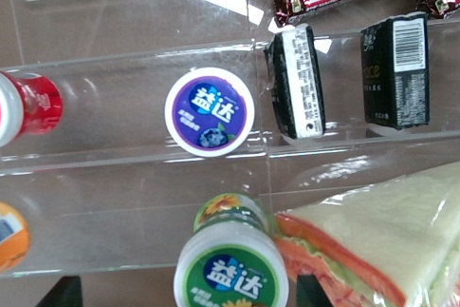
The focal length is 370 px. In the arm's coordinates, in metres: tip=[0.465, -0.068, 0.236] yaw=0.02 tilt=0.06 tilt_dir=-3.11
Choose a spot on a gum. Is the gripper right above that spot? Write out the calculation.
Gum: pixel (230, 279)
Spot straight below the gripper: (197, 262)
Gap right in the image ≈ 0.016 m
Gap up in the image ≈ -0.008 m
Image right, in the arm's axes = (cos(yaw), sin(yaw)) = (cos(0.02), sin(0.02)) = (1.000, 0.020)
Image up, in the arm's axes = (-sin(yaw), cos(yaw)) = (-0.020, 1.000)
Move = gap right × image right + gap up × image up = 0.016 × (1.000, 0.020) + (-0.008) × (-0.020, 1.000) = (0.016, -0.008) m
Goal = tip + move = (0.465, -0.068) + (0.016, -0.008) = (0.481, -0.076) m
Length of the move = √(0.016² + (-0.008)²) = 0.018 m
Lined up (within 0.02 m)? 0.018 < 0.02, so yes
